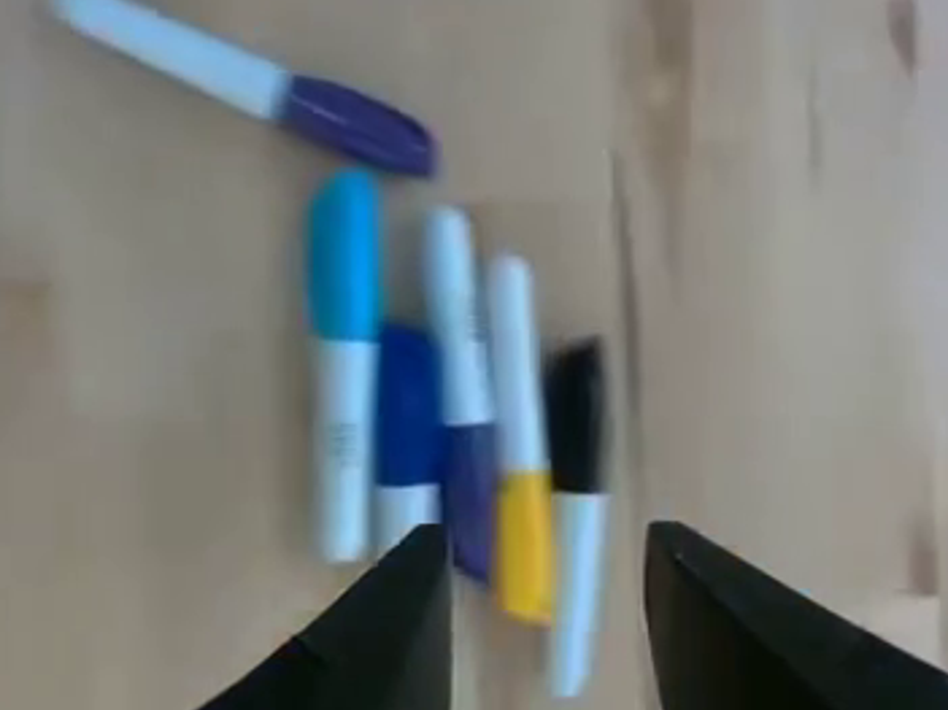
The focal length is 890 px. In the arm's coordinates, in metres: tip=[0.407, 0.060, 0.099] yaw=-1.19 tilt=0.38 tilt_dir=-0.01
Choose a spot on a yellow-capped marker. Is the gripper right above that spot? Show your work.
Yellow-capped marker: pixel (525, 570)
Going straight down, the gripper lands at: (463, 503)
Gap right in the image ≈ 0.015 m
Gap up in the image ≈ -0.016 m
Image right, in the arm's axes = (cos(yaw), sin(yaw)) = (cos(-1.19), sin(-1.19)) = (0.372, -0.928)
Image up, in the arm's axes = (-sin(yaw), cos(yaw)) = (0.928, 0.372)
Move = gap right × image right + gap up × image up = 0.015 × (0.372, -0.928) + (-0.016) × (0.928, 0.372) = (-0.009, -0.020) m
Target = tip + move = (0.407, 0.060) + (-0.009, -0.020) = (0.398, 0.040) m
Length of the move = √((-0.009)² + (-0.020)²) = 0.022 m
Lined up (within 0.02 m)? 0.022 ≥ 0.02, so no
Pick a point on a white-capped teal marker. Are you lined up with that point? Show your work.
White-capped teal marker: pixel (344, 206)
Going straight down, the gripper lands at: (463, 503)
Gap right in the image ≈ -0.027 m
Gap up in the image ≈ 0.067 m
Image right, in the arm's axes = (cos(yaw), sin(yaw)) = (cos(-1.19), sin(-1.19)) = (0.372, -0.928)
Image up, in the arm's axes = (-sin(yaw), cos(yaw)) = (0.928, 0.372)
Move = gap right × image right + gap up × image up = -0.027 × (0.372, -0.928) + 0.067 × (0.928, 0.372) = (0.052, 0.050) m
Target = tip + move = (0.407, 0.060) + (0.052, 0.050) = (0.459, 0.110) m
Length of the move = √(0.052² + 0.050²) = 0.072 m
Lined up (within 0.02 m)? 0.072 ≥ 0.02, so no
